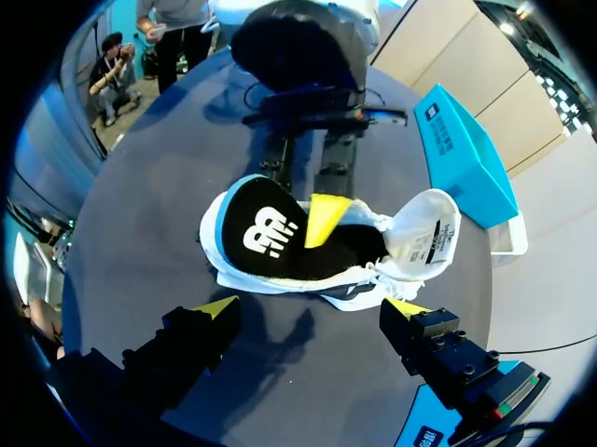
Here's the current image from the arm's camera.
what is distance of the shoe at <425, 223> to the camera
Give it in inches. 5.3in
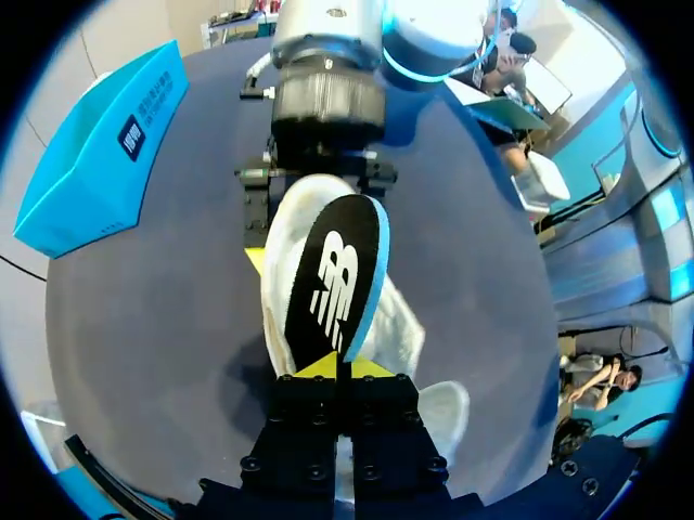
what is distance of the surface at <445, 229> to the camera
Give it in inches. 11.0in
